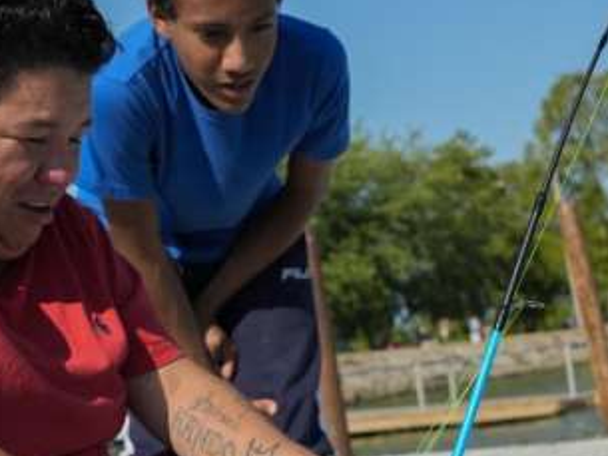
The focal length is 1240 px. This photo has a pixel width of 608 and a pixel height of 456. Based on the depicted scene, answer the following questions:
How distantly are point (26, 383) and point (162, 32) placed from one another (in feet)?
4.10

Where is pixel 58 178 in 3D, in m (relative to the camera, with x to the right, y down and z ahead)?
(-0.32, -0.06, 1.62)

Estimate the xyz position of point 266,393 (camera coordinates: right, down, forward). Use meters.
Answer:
(-0.09, 0.38, 2.85)

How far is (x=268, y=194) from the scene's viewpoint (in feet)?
9.98

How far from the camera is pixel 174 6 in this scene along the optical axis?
2.61m

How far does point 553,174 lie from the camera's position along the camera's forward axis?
6.68 feet

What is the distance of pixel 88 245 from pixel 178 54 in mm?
864

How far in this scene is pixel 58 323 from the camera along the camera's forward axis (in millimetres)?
1762

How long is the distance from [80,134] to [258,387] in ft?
4.35

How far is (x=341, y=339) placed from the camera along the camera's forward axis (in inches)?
1513

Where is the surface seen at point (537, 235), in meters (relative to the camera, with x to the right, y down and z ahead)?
(0.39, 0.01, 2.05)

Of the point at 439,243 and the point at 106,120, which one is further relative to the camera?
the point at 439,243

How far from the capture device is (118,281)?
6.45 feet

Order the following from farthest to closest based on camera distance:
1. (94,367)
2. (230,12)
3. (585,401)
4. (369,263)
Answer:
(369,263) > (585,401) > (230,12) > (94,367)

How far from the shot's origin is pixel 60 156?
1.62 metres

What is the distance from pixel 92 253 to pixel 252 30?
84 centimetres

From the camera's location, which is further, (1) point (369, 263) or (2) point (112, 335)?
(1) point (369, 263)

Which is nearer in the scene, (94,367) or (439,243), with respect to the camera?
(94,367)

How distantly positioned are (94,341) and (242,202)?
3.78 feet

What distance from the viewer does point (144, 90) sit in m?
2.65

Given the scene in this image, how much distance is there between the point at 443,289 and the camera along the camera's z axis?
129 feet

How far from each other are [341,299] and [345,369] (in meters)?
5.77

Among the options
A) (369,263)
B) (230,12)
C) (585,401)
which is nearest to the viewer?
(230,12)
